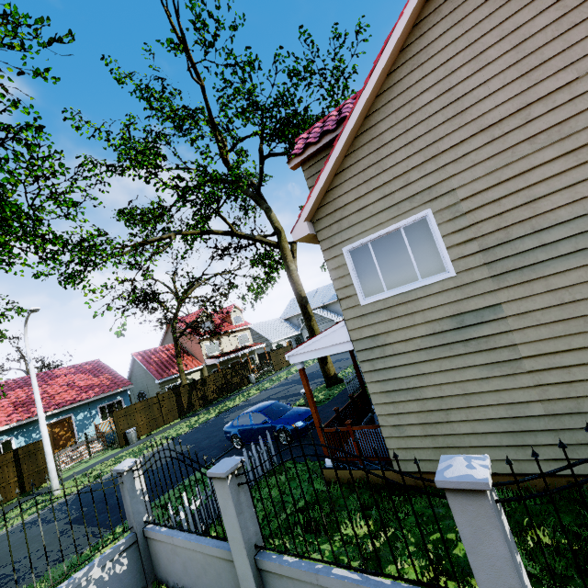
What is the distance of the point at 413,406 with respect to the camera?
6.22 metres

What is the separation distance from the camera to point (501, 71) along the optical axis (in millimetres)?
4996

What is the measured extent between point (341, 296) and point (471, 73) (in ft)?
15.7

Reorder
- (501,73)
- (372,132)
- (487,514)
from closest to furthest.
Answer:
(487,514) < (501,73) < (372,132)

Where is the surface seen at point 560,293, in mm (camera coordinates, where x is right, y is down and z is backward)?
(4351, -7, -4793)

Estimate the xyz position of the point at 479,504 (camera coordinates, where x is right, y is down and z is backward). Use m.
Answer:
(1.60, 1.82, -2.54)

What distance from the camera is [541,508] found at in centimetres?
484

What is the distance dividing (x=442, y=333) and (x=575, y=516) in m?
3.26

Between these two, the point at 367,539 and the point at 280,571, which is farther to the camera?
the point at 367,539

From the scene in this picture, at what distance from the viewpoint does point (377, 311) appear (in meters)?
6.51

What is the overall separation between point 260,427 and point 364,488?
5.96m

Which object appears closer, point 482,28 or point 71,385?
point 482,28

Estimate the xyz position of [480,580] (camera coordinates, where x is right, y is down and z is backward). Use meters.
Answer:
(1.64, 2.51, -2.58)

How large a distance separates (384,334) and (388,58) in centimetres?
554

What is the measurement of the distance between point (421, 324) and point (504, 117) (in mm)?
3911

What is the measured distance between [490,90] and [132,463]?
32.8ft

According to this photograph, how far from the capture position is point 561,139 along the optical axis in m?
4.65

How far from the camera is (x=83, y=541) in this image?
9.09 meters

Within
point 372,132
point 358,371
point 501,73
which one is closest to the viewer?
point 501,73

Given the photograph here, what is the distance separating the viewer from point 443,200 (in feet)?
18.5

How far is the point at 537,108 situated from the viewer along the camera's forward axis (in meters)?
4.78

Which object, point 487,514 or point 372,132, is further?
point 372,132

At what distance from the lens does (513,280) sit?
5.12 metres
